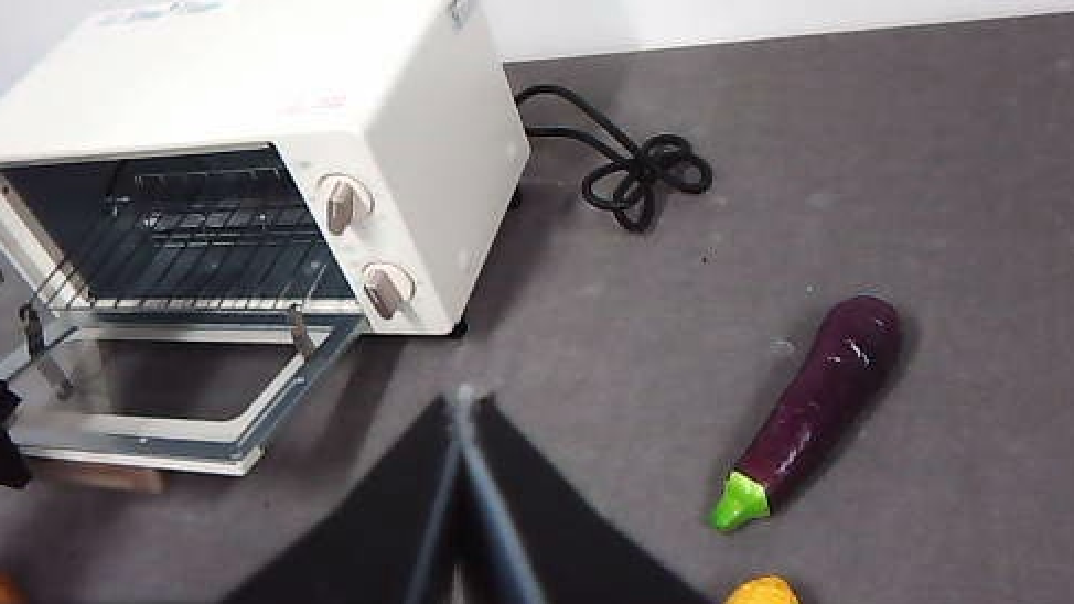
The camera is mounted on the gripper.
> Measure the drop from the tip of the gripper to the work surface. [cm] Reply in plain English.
I'd estimate 38.2 centimetres.
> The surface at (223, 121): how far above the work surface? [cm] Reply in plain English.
Its height is 20.4 centimetres.
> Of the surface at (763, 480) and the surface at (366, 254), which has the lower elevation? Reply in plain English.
The surface at (763, 480) is lower.
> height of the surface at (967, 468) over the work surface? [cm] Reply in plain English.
Its height is 0.0 centimetres.
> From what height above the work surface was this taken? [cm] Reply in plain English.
The camera is at 48.1 centimetres.
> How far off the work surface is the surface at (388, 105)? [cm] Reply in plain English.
Its height is 19.3 centimetres.
